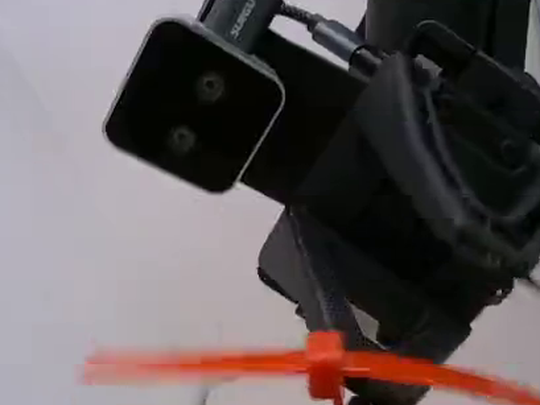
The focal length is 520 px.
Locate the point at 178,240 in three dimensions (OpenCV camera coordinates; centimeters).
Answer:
(-15.4, 6.7, 91.4)

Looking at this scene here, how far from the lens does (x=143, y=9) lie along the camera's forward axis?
2.669 feet

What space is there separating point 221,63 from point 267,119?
0.02 metres

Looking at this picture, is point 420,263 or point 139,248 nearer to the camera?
point 420,263

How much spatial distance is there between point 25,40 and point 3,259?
360 millimetres

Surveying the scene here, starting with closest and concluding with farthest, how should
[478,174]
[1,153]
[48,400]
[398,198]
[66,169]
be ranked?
1. [478,174]
2. [398,198]
3. [48,400]
4. [1,153]
5. [66,169]

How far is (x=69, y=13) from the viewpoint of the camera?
82.0 cm

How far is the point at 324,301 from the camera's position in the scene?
0.11 meters

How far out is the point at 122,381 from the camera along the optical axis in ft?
2.50

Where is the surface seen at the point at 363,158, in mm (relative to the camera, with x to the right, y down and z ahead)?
(28, -13, 153)

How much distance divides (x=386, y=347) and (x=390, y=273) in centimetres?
2.3

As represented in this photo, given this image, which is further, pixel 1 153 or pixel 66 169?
pixel 66 169

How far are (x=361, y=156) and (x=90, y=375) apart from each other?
0.66 metres

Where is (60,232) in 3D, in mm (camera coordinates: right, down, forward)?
(-301, 46, 790)

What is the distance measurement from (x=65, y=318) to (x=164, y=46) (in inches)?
25.06

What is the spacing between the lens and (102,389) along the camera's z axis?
70.9cm

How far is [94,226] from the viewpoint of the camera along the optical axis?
0.89 metres

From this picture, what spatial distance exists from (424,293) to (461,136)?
0.05m

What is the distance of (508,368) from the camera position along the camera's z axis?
69.3 centimetres

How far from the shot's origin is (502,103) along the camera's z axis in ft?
0.50

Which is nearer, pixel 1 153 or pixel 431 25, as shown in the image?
pixel 431 25

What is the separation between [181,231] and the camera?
35.83 inches

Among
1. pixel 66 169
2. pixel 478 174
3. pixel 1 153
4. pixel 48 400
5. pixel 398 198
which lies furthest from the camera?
pixel 66 169
